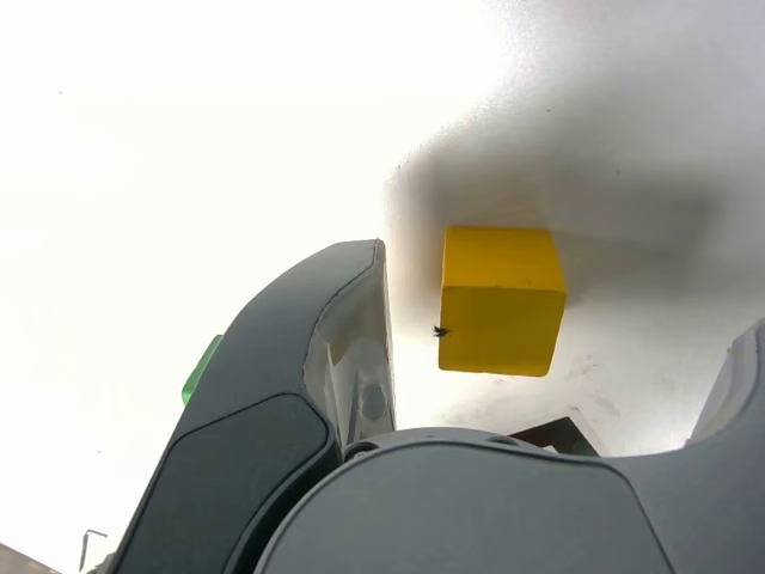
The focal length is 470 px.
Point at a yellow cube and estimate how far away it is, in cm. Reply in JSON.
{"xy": [503, 286], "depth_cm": 15.0}
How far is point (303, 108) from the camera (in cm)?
16.6
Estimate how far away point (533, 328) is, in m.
0.157
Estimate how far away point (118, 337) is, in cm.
25.5
